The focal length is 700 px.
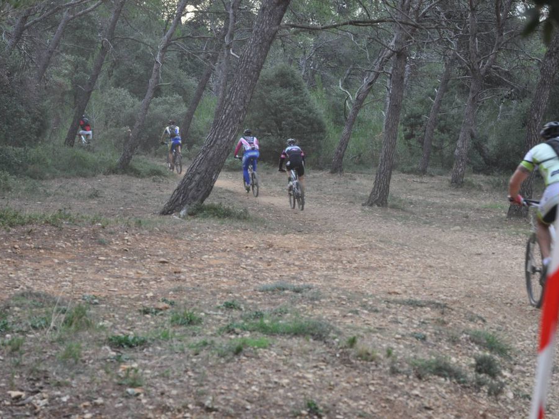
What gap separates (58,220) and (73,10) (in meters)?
24.3

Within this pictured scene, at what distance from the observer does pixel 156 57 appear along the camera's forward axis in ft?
78.3

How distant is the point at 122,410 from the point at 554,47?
52.6 ft

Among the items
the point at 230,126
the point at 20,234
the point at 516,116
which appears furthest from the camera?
the point at 516,116

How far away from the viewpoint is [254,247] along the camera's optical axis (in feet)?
36.8

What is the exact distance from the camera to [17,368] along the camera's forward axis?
4.60m

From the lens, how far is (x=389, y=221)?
56.9ft

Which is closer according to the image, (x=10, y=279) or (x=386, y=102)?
(x=10, y=279)

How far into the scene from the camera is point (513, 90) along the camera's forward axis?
27487mm

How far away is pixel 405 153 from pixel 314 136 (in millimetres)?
6785

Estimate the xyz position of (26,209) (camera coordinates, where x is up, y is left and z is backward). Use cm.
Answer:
(0, 495, -1366)

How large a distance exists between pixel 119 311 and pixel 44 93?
19.7 meters

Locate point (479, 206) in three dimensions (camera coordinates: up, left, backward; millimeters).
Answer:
(98, -6367, -22230)

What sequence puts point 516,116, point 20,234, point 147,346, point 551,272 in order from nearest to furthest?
point 551,272
point 147,346
point 20,234
point 516,116

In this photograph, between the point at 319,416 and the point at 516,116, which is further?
the point at 516,116

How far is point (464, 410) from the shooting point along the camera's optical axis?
193 inches

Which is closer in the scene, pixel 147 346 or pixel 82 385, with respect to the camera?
pixel 82 385

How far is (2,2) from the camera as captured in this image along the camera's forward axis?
979 cm

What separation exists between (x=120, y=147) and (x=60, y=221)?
83.6 ft

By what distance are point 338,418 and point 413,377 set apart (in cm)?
111

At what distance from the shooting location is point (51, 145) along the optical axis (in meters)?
24.6

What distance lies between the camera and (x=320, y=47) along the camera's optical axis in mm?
41430

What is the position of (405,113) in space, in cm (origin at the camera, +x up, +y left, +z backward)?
(519, -683, -3779)
